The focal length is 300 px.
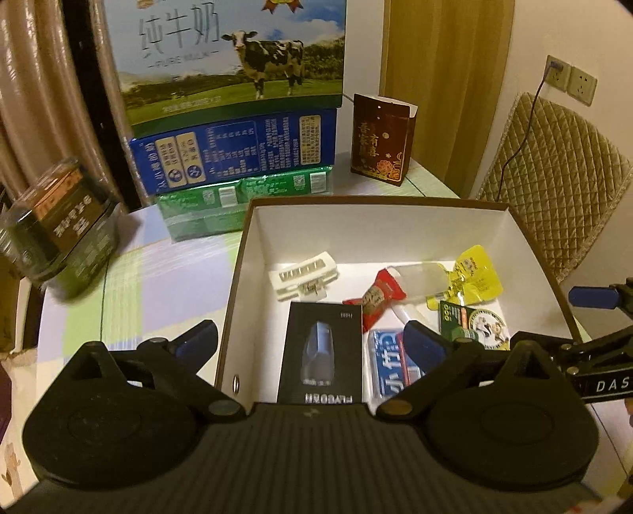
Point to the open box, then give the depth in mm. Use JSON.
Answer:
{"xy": [253, 222], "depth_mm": 342}

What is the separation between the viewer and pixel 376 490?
38 mm

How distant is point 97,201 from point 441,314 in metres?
0.541

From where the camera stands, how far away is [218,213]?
1.443 feet

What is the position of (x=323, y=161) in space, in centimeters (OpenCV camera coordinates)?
(1.9, -13.4, 41.8)

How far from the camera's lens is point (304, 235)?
375 mm

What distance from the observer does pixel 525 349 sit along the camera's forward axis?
0.245 feet

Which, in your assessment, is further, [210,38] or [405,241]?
[405,241]

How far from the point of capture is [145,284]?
408 millimetres

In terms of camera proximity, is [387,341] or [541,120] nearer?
[387,341]

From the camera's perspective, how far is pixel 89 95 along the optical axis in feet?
2.870

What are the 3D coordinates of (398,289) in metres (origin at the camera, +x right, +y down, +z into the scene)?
(0.110, 0.045, 0.354)

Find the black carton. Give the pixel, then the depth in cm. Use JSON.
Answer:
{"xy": [323, 352], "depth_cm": 28.3}

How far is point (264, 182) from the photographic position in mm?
418

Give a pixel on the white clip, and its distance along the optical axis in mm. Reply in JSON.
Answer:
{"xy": [303, 275], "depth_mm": 386}

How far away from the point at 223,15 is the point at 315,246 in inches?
12.35

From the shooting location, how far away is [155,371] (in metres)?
0.072

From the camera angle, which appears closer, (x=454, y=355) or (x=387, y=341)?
(x=454, y=355)

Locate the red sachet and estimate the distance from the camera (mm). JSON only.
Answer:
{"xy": [376, 297], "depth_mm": 349}

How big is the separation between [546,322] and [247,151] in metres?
0.440

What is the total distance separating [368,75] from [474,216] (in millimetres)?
571

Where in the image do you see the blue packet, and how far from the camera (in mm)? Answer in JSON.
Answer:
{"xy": [390, 364], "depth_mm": 291}
